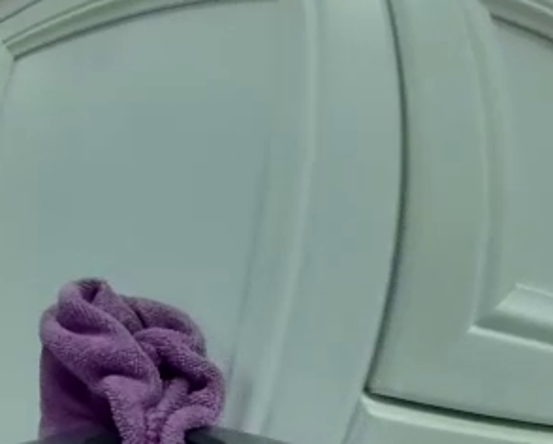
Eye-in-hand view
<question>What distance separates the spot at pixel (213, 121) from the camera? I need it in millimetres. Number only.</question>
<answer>119</answer>
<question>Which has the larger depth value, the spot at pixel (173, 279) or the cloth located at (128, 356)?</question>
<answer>spot at pixel (173, 279)</answer>
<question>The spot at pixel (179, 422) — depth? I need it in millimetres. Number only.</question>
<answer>77</answer>
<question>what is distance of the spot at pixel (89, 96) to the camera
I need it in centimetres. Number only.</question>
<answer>12.7</answer>
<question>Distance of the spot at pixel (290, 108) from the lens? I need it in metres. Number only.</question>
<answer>0.117</answer>
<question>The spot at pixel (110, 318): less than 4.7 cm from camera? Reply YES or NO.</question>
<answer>NO</answer>
